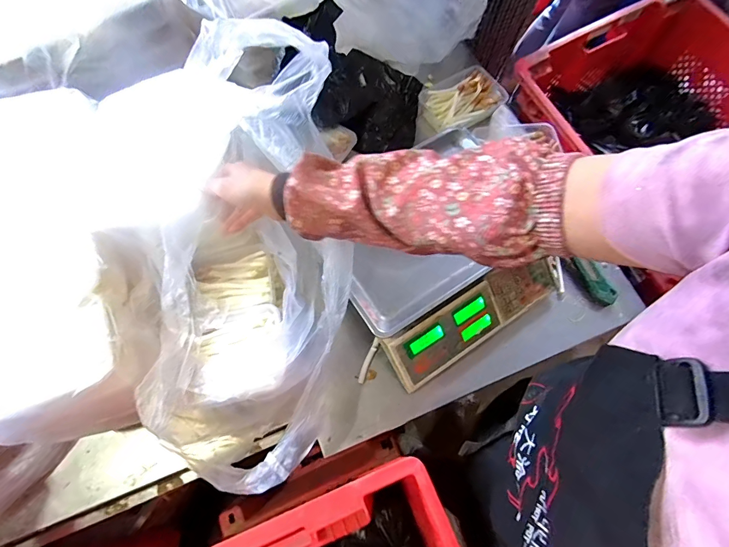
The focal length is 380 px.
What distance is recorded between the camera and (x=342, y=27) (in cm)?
72.4

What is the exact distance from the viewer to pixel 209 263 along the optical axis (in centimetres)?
59.4

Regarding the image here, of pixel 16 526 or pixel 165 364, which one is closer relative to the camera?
pixel 165 364

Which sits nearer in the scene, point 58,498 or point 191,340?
point 191,340

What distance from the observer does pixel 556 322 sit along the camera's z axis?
65.0cm

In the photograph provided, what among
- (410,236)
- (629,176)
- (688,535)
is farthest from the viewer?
(410,236)

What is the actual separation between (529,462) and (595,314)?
0.389 meters

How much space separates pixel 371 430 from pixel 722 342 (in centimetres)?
46.4

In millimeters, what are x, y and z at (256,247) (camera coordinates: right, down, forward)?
(-168, -40, 589)

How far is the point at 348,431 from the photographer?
1.891 feet

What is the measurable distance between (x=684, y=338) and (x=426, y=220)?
0.660 feet

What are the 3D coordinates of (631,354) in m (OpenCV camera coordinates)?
(0.194, 0.058, 0.275)

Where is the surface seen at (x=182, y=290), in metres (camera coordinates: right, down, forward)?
(-0.239, 0.022, 0.496)

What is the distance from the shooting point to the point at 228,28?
1.242 feet

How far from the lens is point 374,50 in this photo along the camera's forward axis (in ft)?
2.456

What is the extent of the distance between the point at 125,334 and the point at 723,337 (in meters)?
0.541

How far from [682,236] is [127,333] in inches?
21.17

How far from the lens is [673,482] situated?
0.224 m

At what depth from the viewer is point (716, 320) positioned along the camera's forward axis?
0.687ft

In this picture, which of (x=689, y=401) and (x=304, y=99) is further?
(x=304, y=99)

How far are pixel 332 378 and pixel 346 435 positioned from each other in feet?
0.287

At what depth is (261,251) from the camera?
586mm

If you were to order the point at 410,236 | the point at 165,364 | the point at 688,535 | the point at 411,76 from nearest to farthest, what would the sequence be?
the point at 688,535 → the point at 410,236 → the point at 165,364 → the point at 411,76
